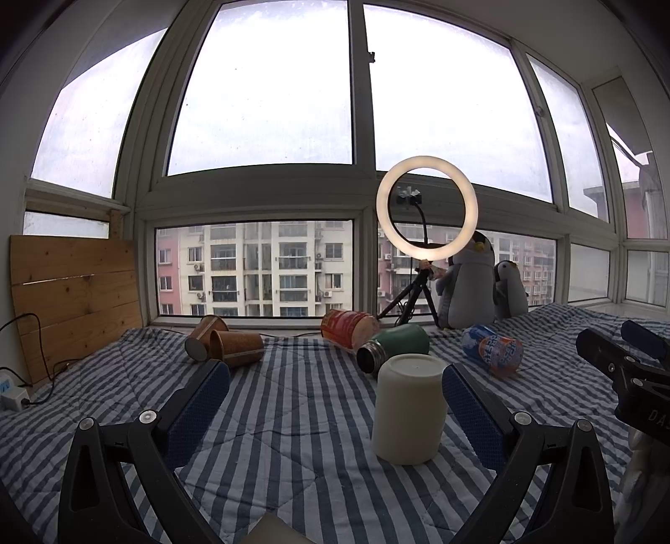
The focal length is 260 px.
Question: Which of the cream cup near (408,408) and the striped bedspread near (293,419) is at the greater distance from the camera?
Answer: The striped bedspread

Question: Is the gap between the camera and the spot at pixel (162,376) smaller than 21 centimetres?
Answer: No

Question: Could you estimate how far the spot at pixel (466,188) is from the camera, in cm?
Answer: Around 49.2 centimetres

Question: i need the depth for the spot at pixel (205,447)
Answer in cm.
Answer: Around 20.6 centimetres

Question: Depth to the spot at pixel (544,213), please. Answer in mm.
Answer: Around 740 millimetres

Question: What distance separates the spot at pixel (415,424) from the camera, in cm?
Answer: Around 19.7 centimetres

